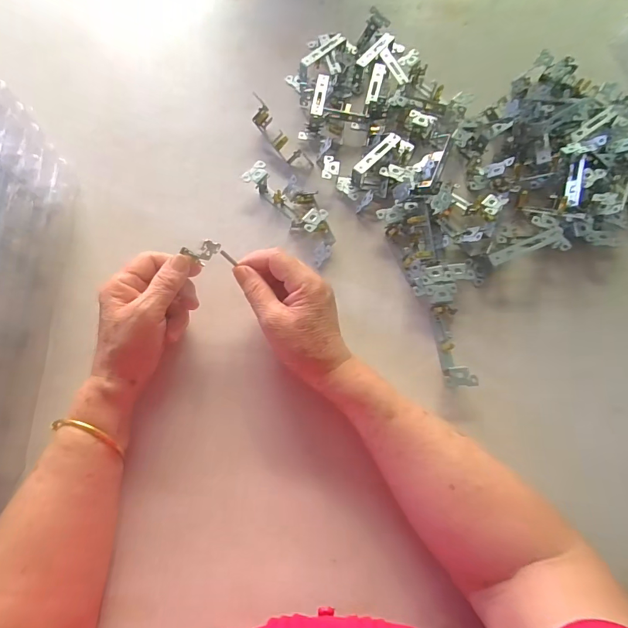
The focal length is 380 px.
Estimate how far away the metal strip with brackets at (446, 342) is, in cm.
38.9
